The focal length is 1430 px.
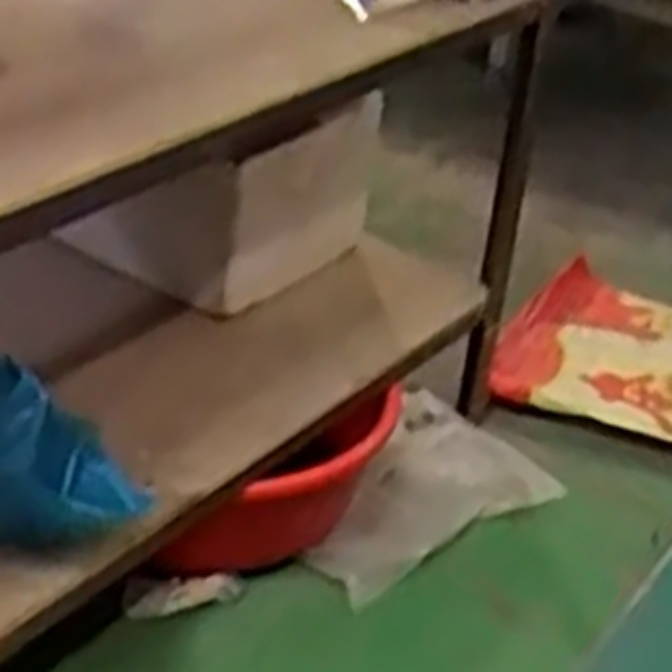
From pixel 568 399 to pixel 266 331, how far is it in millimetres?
446

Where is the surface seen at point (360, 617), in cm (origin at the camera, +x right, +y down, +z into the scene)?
(2.6, 29.7, 150.4)

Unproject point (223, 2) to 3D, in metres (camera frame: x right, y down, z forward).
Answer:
(-0.110, -0.324, 1.401)

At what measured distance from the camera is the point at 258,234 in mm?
1563

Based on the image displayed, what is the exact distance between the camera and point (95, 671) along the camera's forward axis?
1.413 metres

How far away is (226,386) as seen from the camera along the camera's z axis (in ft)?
4.877

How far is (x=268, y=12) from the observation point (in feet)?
4.564

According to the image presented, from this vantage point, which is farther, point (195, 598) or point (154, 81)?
point (195, 598)

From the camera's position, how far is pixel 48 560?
119.3cm

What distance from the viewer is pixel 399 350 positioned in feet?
5.021

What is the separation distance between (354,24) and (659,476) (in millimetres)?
647

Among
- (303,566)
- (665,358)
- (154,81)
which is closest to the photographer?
(154,81)

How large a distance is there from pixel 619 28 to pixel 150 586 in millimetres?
1660

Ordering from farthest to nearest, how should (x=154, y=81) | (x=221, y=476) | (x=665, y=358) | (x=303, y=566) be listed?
(x=665, y=358)
(x=303, y=566)
(x=221, y=476)
(x=154, y=81)

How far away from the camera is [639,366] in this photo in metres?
1.825

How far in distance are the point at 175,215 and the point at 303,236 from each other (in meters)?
0.146

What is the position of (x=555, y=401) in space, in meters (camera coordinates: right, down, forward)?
(0.273, 0.083, 1.806)

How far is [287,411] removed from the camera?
147.4 cm

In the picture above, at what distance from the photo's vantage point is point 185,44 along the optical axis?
4.205 ft

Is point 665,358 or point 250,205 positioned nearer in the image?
point 250,205

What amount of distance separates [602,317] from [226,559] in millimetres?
698

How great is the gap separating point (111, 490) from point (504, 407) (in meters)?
0.690
